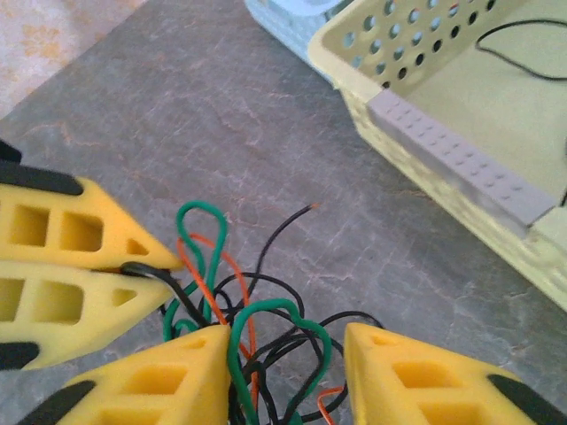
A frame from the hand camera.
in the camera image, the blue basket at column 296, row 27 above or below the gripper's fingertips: above
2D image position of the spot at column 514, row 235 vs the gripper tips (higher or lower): higher
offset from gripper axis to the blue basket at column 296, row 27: right by 1 centimeter, then up by 8 centimeters
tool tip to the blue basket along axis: 21 centimeters
